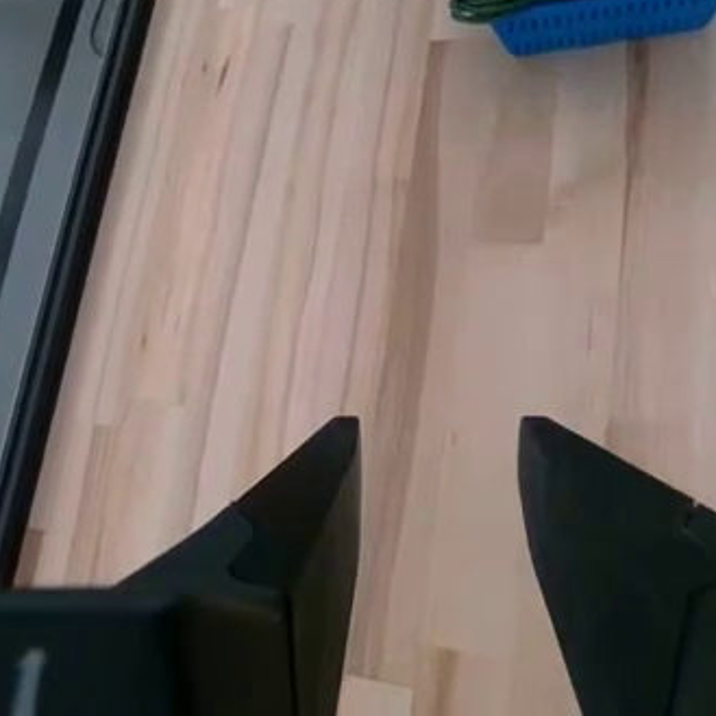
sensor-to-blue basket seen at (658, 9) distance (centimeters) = 41.3
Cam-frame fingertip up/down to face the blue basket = up
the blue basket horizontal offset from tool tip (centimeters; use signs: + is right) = +15.3
